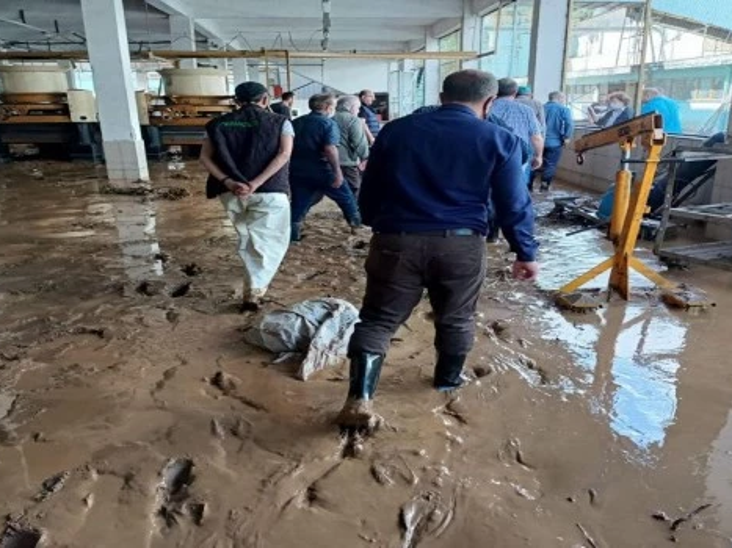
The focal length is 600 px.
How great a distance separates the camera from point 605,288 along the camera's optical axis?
4.56 metres

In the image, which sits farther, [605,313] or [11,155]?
[11,155]

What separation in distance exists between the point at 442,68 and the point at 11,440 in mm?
18047

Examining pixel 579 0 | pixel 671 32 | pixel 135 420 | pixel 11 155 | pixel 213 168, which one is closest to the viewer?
pixel 135 420

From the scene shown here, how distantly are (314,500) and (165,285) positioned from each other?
2.97 metres

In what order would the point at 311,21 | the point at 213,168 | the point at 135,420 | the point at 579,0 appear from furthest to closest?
1. the point at 311,21
2. the point at 579,0
3. the point at 213,168
4. the point at 135,420

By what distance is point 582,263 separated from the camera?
5.38 metres

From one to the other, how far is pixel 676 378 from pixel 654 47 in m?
7.59

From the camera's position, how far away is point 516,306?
13.9 feet

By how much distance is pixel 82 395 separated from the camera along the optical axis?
2.91 metres

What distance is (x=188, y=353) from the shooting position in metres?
3.42

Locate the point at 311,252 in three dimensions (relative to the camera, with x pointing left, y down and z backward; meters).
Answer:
(0.52, -0.20, -5.67)

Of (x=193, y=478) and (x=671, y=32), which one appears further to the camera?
(x=671, y=32)

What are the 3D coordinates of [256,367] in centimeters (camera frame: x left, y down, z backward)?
(59, 50, -324)

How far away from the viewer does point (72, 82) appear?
19.8 meters

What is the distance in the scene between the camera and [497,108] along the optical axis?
5851 mm

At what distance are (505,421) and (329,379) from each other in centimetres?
91

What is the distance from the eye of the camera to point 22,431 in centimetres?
259

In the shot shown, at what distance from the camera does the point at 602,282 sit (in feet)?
15.7

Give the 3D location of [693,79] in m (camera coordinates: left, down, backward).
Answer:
(-4.60, -2.74, -8.39)

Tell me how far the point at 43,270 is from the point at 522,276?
422cm

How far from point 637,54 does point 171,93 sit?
898cm

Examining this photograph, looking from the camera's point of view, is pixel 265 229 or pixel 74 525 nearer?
pixel 74 525
